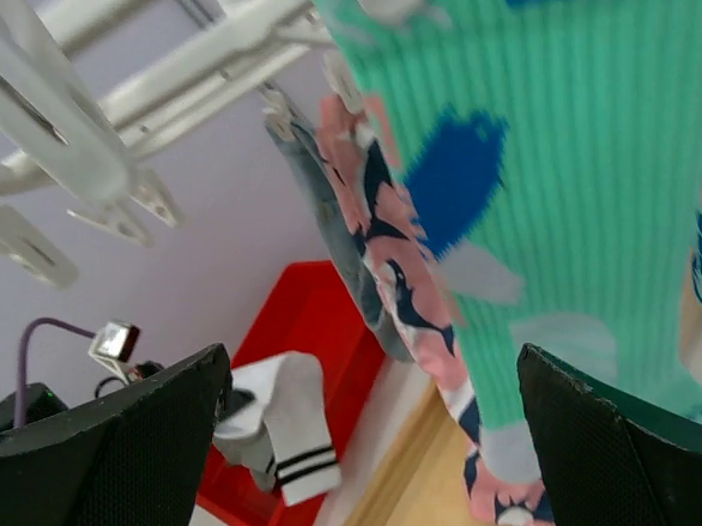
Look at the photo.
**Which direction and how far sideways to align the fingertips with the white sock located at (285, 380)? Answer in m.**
left 0.108 m

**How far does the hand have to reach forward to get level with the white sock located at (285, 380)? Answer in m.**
approximately 0.185 m

